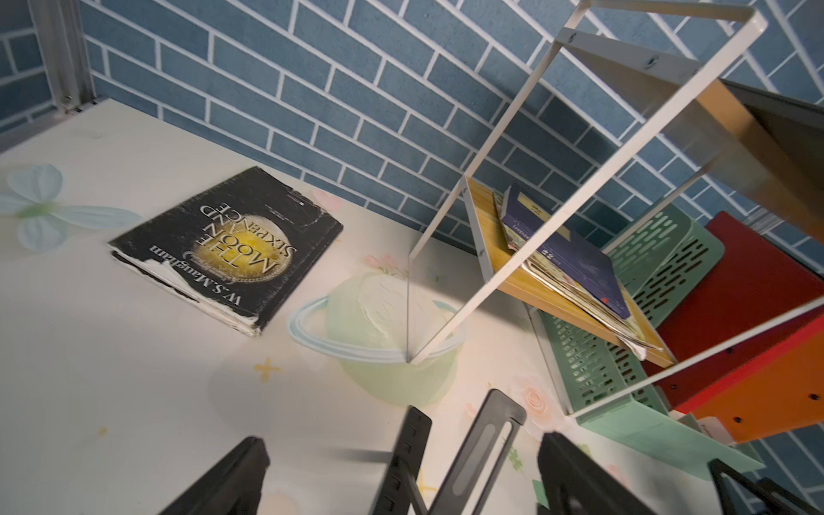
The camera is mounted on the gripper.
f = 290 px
How far must the jaws travel forward to reach the level of the black paperback near (223, 249)?
A) 6.3 in
B) 9.2 in
B) 9.2 in
Test item: indicate whether the black paperback near (223, 249) is located left or right of the gripper.
A) left
B) right
A) left
